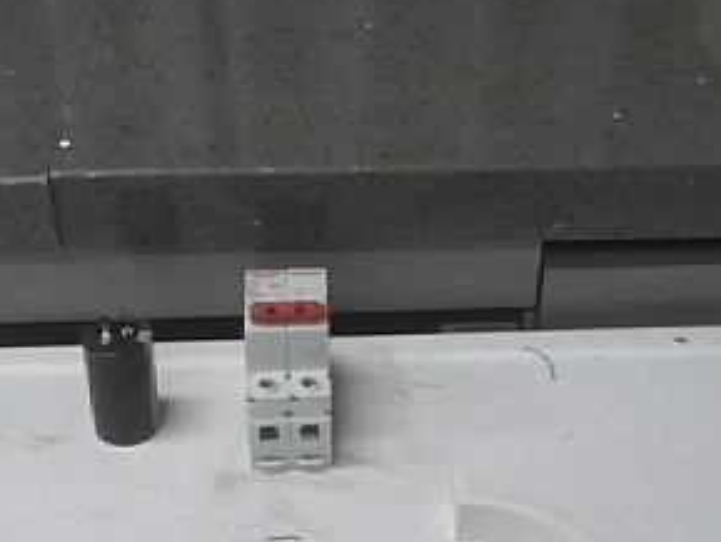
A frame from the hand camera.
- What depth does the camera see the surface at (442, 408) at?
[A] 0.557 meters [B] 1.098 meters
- A
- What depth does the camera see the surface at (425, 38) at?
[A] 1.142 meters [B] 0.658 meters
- B
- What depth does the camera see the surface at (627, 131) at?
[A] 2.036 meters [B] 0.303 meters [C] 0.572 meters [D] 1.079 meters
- C
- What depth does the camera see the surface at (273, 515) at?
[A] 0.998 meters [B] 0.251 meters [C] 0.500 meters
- C
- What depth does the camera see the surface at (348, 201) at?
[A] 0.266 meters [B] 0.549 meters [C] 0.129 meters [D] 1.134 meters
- B
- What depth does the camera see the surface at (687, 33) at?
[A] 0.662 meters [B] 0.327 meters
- A
